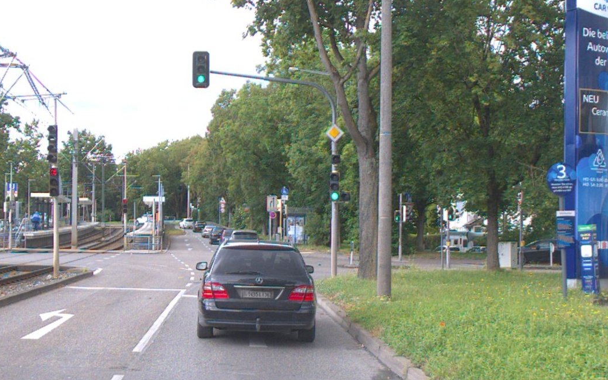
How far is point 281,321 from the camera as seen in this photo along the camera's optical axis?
12.8 meters

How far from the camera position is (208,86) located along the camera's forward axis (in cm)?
2794

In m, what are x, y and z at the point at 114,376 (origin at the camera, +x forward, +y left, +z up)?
(10.03, 2.06, -1.93)

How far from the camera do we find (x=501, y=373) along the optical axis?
8.72 m

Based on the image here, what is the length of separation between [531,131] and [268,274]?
1579cm

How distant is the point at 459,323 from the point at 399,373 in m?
1.21

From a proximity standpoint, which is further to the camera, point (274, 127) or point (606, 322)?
point (274, 127)

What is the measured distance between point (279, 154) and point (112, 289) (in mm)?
54638

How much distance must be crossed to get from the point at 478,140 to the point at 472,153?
0.42 metres

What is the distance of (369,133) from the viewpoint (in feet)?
84.6

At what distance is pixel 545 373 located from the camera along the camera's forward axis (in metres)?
8.03

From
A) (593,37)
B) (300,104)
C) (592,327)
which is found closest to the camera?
(592,327)

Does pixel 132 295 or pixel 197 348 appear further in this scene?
pixel 132 295

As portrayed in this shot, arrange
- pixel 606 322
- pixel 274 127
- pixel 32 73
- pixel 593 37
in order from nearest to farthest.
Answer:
pixel 606 322 → pixel 593 37 → pixel 32 73 → pixel 274 127

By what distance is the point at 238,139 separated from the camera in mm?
77054

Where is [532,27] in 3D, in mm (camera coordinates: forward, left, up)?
(27119, -6397, 4346)

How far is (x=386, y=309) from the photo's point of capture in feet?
52.5

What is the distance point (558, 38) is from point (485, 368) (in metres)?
19.4

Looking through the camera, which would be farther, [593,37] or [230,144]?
[230,144]

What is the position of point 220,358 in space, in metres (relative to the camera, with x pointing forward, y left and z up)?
(11.90, 1.07, -2.05)

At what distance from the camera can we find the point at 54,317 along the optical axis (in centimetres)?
1639

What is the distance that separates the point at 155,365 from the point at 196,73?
57.9ft

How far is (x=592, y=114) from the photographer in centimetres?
2243
